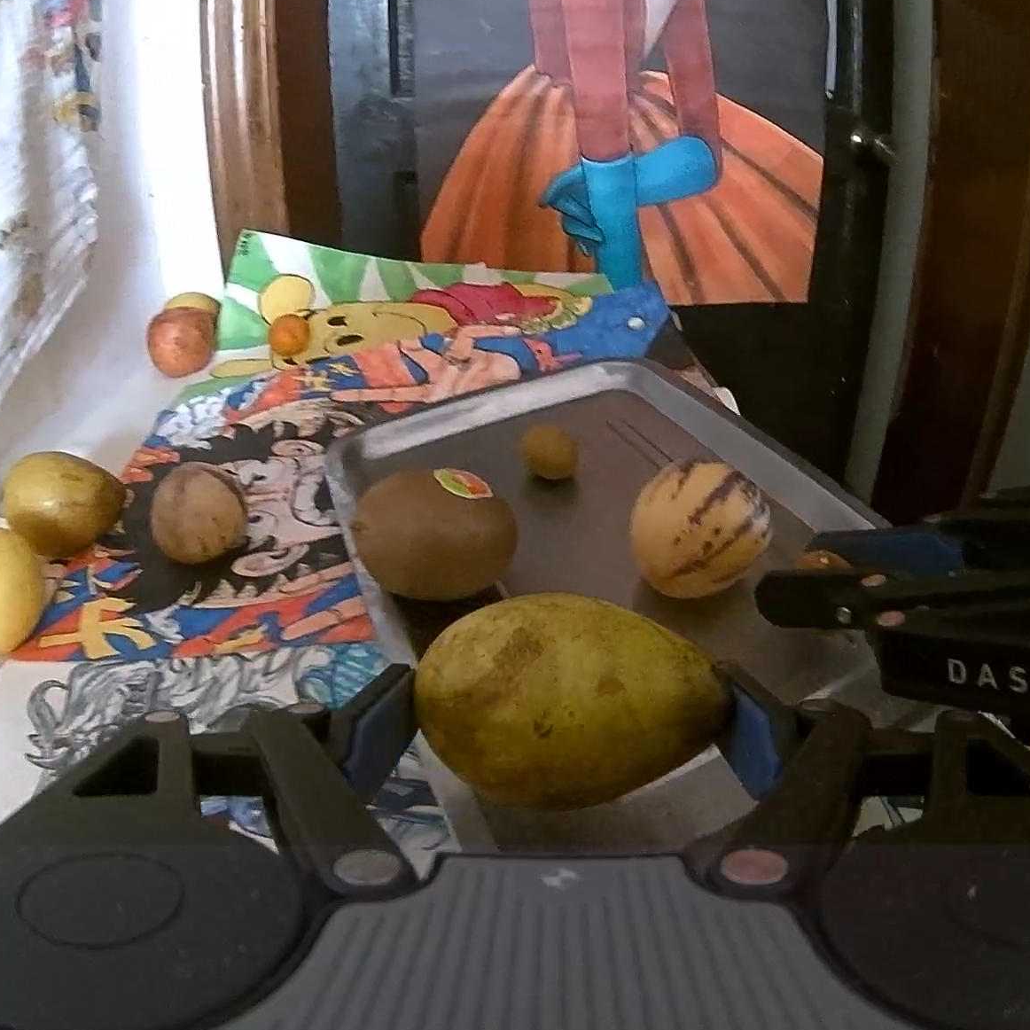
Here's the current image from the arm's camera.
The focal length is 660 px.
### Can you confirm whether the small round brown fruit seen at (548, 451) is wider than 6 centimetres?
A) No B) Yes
A

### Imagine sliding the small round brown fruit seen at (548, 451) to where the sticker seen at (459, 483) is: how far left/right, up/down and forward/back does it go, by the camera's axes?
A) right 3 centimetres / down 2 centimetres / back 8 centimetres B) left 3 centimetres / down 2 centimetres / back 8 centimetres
B

